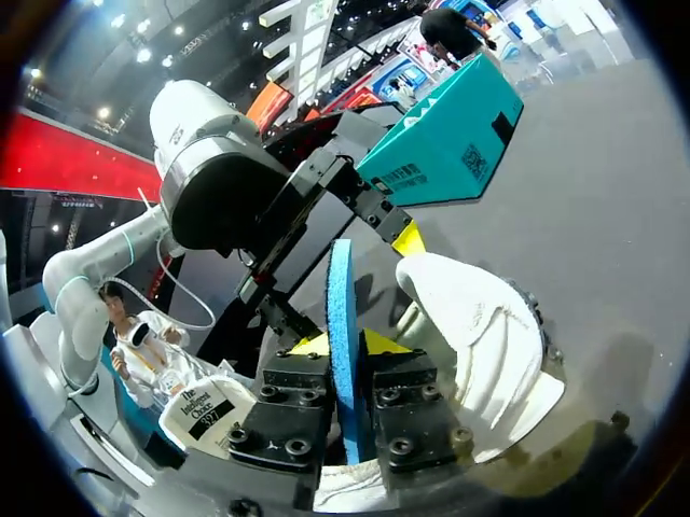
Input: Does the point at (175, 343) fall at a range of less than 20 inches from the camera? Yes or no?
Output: No.
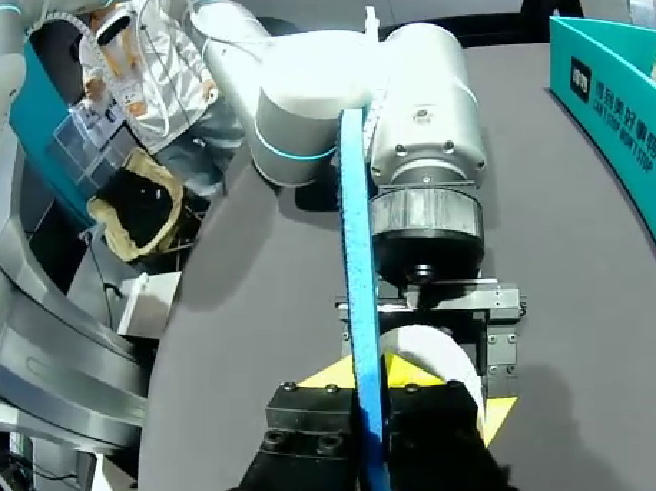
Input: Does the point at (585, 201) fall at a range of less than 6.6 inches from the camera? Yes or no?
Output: No.
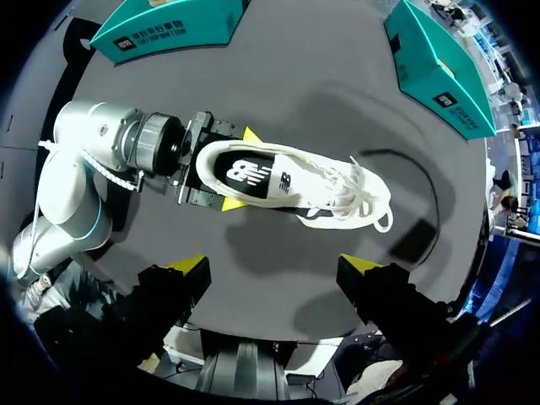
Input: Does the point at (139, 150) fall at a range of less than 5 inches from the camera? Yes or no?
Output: No.
